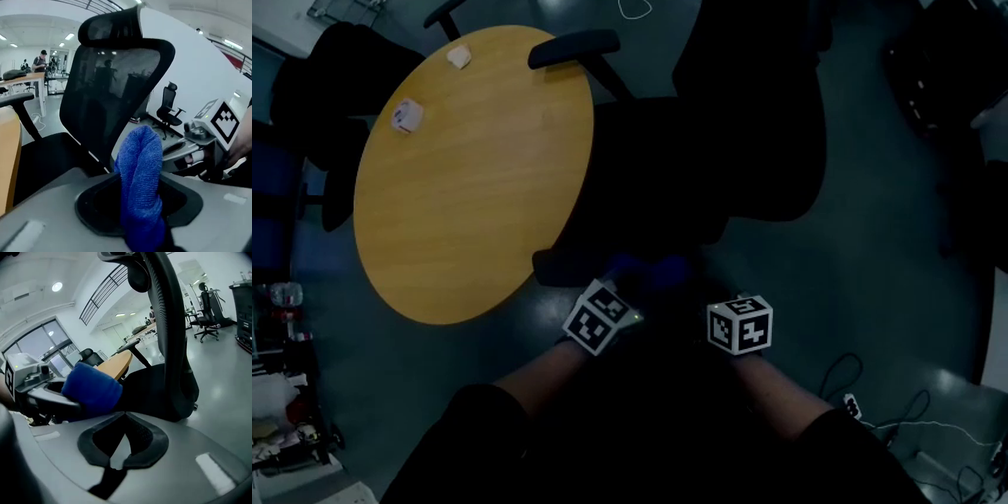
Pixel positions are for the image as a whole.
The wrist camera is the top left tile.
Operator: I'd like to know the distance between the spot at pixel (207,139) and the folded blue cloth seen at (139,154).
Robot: approx. 11.3 cm
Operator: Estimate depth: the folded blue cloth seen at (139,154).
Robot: approx. 9.8 cm
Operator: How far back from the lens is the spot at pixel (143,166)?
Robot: approx. 8.5 cm
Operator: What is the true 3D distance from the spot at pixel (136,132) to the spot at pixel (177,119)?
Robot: approx. 198.2 cm
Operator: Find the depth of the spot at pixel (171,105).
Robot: approx. 188.3 cm
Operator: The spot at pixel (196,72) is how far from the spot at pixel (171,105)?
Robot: approx. 99.3 cm
